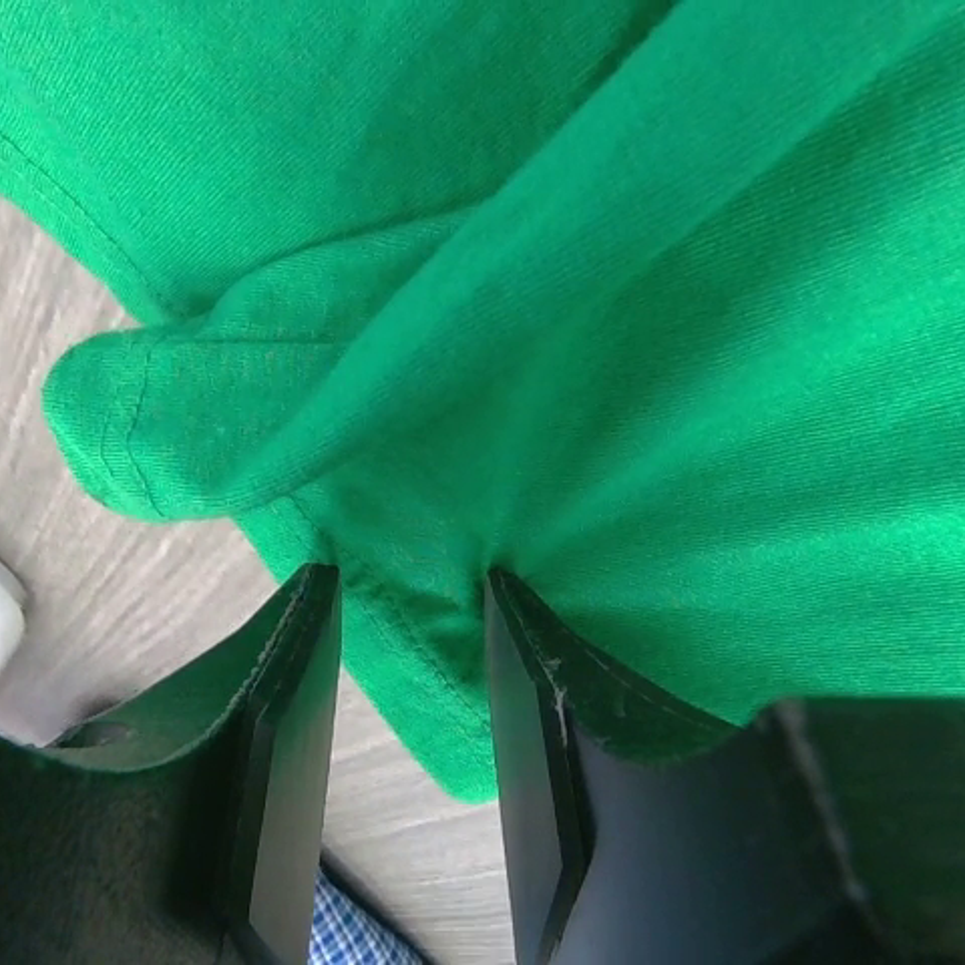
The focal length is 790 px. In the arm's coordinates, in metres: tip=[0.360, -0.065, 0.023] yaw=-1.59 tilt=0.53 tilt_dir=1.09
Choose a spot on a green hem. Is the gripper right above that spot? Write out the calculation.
Green hem: at (427, 686)
Where the gripper would land: (434, 552)
Offset right in the image ≈ 0.002 m
Offset up in the image ≈ -0.034 m
Image right, in the arm's axes = (cos(yaw), sin(yaw)) = (cos(-1.59), sin(-1.59)) = (-0.019, -1.000)
Image up, in the arm's axes = (-sin(yaw), cos(yaw)) = (1.000, -0.019)
Move = offset right · image right + offset up · image up = 0.002 · (-0.019, -1.000) + (-0.034) · (1.000, -0.019) = (-0.034, -0.001) m
Target = tip + move = (0.360, -0.065) + (-0.034, -0.001) = (0.326, -0.066) m
Length of the move = √((-0.034)² + (-0.001)²) = 0.034 m
Lined up (within 0.02 m)? 0.034 ≥ 0.02, so no
